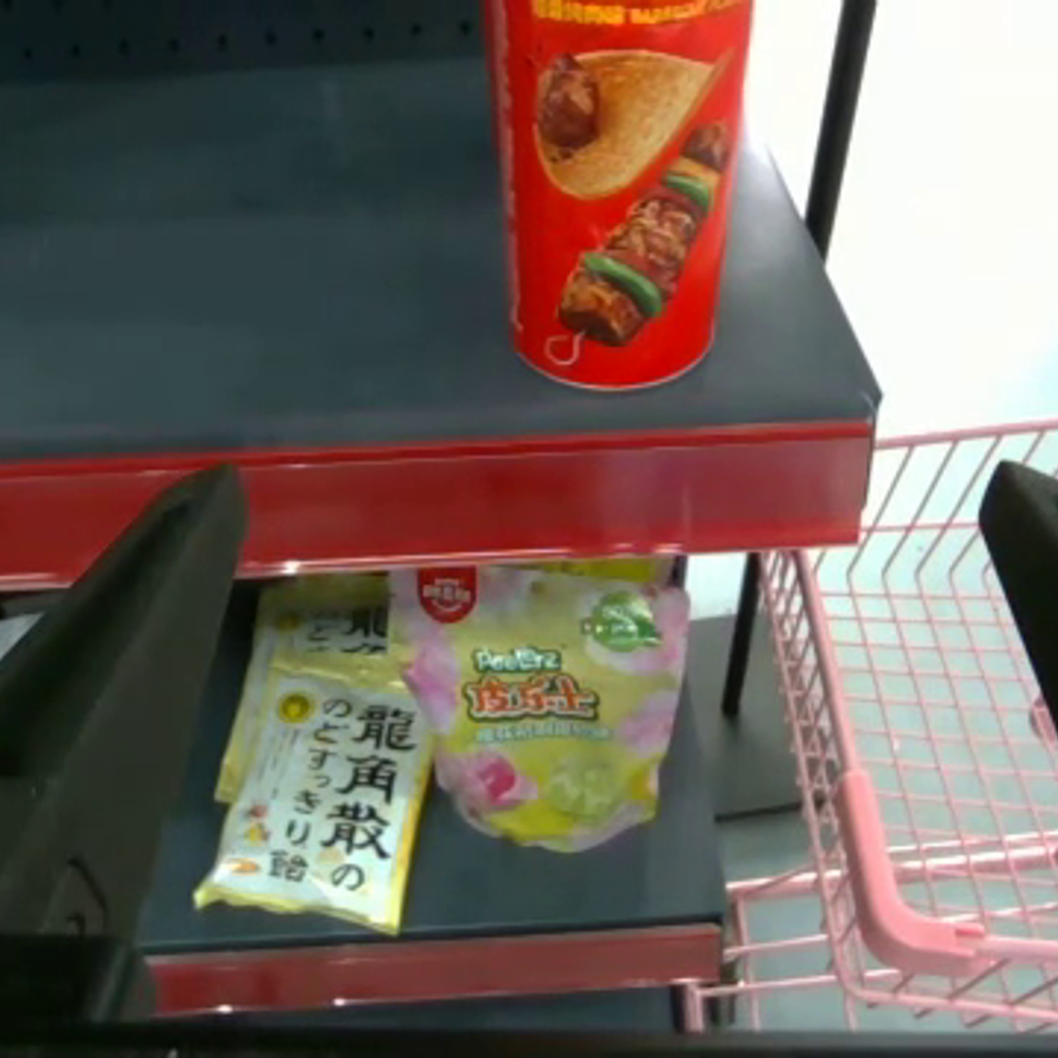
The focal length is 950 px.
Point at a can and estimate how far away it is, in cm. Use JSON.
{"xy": [618, 72], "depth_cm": 22.5}
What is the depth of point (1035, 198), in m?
2.178
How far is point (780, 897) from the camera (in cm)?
104.7
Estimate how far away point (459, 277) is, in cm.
34.4
